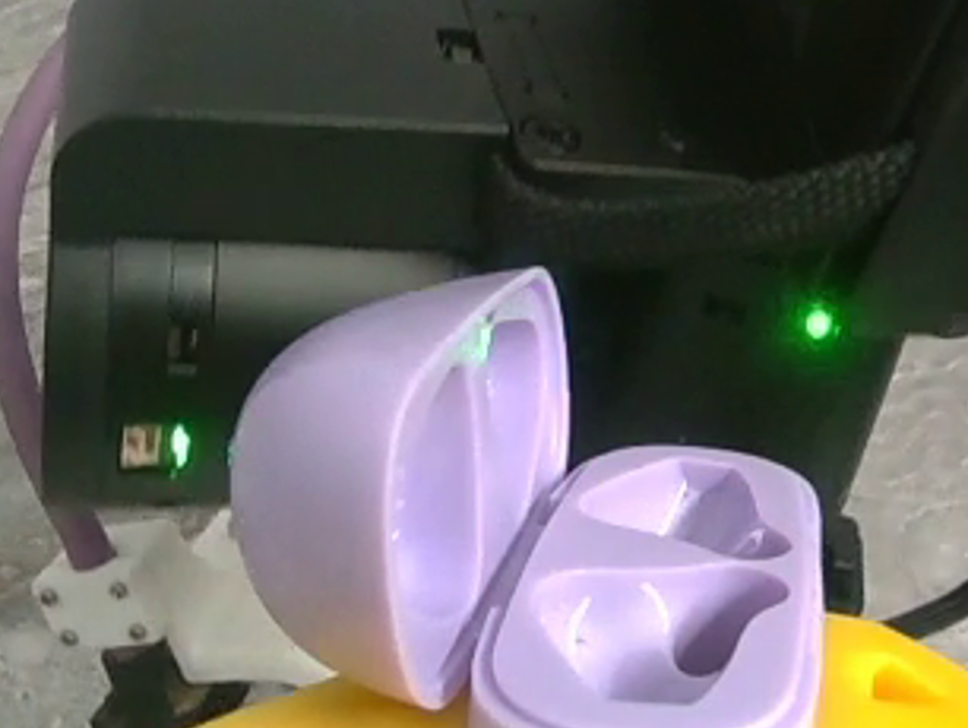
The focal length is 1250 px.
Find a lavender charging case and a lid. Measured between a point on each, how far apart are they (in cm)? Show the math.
Lavender charging case: at (621, 606), depth: about 7.7 cm
Lid: at (403, 438), depth: about 7.1 cm
Gap in the image plane: about 1.7 cm
Depth gap = 7.7 - 7.1 = 0.6 cm
Distance = sqrt(gap in the image plane^2 + depth gap^2) = sqrt(1.7^2 + 0.6^2) = 1.8 cm
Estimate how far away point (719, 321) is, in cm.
16.8
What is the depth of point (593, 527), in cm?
8.5
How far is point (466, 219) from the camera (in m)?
0.153
